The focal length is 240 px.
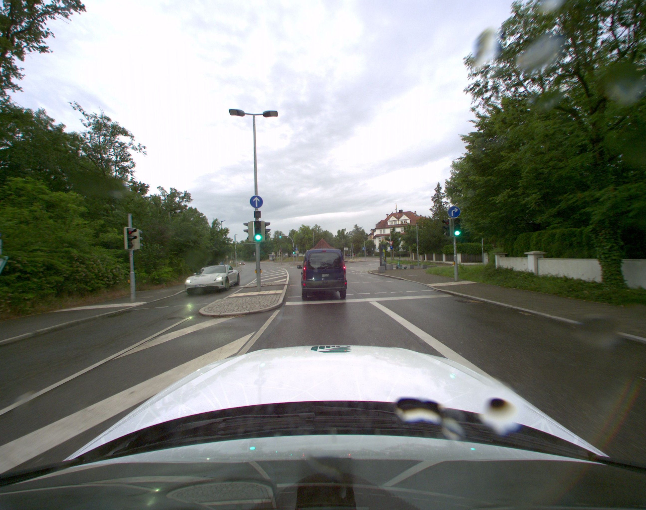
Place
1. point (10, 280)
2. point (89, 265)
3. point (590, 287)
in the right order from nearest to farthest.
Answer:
point (590, 287) < point (10, 280) < point (89, 265)

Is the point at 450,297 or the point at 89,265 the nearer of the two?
the point at 450,297

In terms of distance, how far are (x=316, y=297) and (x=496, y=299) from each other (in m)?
5.63

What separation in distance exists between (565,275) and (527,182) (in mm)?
4294

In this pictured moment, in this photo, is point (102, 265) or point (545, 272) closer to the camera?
point (545, 272)

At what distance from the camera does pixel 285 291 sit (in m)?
10.7

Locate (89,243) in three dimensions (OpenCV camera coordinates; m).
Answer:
(-11.24, -0.49, 11.42)

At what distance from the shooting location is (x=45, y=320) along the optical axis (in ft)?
24.8

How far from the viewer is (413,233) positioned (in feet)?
120

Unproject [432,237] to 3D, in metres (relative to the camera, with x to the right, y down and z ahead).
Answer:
(15.73, -2.40, 36.16)

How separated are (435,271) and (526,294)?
813 centimetres

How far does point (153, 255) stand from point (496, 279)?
20.2 metres

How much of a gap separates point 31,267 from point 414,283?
1631 centimetres

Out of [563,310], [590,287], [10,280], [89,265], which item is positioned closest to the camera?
[563,310]

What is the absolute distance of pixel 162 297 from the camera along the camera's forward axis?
11.7 meters

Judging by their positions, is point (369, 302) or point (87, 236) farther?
point (87, 236)

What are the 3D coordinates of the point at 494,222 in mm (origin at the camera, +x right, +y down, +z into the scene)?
(9004, -1671, 12998)

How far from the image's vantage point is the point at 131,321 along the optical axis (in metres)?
6.65

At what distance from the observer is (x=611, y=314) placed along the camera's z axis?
518 cm

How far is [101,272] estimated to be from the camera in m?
12.0

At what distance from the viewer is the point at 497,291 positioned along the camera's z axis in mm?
8575

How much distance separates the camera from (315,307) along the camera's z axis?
7956 mm

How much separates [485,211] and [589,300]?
662 cm
